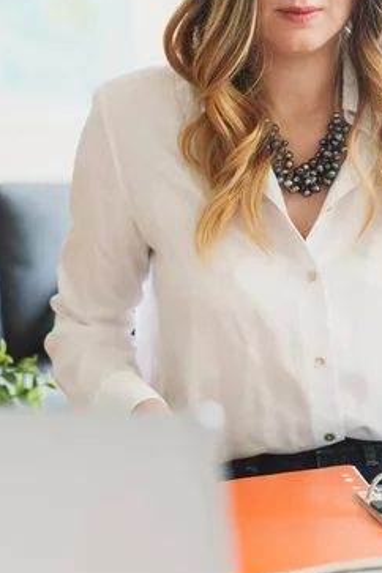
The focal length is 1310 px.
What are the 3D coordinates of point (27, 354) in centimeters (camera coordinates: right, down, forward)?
(-43, 18, 352)

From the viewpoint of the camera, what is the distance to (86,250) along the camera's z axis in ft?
5.12

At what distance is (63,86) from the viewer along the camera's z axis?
3.96 meters

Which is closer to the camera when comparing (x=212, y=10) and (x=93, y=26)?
(x=212, y=10)

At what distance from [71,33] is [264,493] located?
2997 millimetres

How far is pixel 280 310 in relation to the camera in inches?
57.7

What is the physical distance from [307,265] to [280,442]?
0.66 ft

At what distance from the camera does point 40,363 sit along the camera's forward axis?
135 inches

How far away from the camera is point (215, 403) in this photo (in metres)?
1.51

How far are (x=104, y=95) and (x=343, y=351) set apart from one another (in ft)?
1.40

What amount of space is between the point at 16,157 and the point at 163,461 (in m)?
3.55

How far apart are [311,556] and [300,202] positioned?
24.6 inches

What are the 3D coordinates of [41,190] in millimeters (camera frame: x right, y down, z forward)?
(-403, -260, 3559)

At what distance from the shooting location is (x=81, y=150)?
161 cm

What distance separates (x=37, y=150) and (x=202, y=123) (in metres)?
2.45

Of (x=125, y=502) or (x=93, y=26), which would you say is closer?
(x=125, y=502)

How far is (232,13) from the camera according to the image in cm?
149

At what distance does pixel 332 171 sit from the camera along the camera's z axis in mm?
1510

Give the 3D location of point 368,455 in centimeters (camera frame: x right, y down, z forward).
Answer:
(20, 19, 146)

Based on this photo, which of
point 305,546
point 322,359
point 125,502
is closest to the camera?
point 125,502

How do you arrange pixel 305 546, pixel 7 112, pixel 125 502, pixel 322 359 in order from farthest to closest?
pixel 7 112
pixel 322 359
pixel 305 546
pixel 125 502

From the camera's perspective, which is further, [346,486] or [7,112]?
[7,112]

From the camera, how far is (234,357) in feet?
4.88
